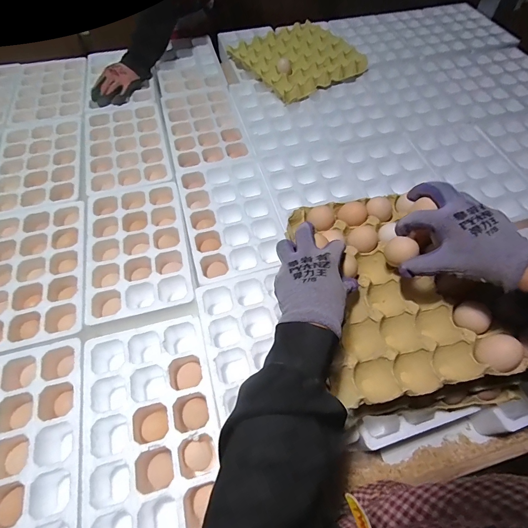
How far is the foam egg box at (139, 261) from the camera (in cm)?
63.4
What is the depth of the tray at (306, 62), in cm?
94.1
